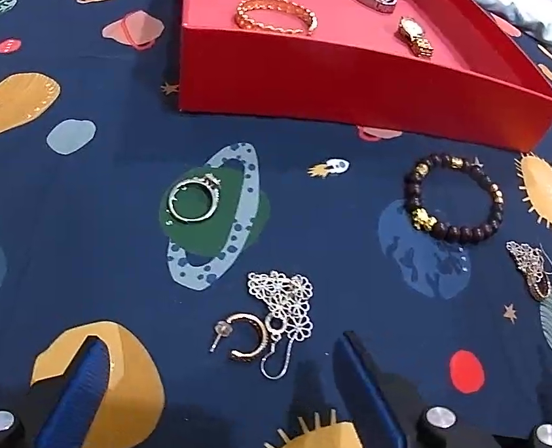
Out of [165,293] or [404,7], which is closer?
[165,293]

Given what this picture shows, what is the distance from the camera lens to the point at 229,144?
189mm

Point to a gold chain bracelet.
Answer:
(275, 15)

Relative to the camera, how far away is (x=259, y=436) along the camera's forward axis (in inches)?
4.77

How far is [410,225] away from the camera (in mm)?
187

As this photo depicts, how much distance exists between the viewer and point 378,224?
0.182m

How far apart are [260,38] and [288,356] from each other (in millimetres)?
129

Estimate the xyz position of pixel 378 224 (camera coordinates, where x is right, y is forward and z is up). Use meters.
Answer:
(0.048, 0.182, 0.000)

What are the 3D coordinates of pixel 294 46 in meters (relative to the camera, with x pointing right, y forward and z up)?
(0.010, 0.167, 0.078)

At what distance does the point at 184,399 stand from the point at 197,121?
0.427 feet

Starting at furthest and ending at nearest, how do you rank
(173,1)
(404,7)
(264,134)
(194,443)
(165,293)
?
(404,7)
(173,1)
(264,134)
(165,293)
(194,443)

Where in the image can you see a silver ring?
[192, 199]

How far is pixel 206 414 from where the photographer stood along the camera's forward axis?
0.398 ft

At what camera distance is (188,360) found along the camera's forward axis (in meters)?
0.130

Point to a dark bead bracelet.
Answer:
(454, 199)

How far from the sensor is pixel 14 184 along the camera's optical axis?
0.151m

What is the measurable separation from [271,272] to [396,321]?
0.056 meters

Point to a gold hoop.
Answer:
[539, 287]

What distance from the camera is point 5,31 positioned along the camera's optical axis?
0.218m

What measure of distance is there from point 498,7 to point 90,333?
56.4cm

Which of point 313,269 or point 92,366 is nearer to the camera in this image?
point 92,366

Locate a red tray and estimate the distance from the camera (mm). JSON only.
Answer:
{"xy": [349, 101], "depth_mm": 198}
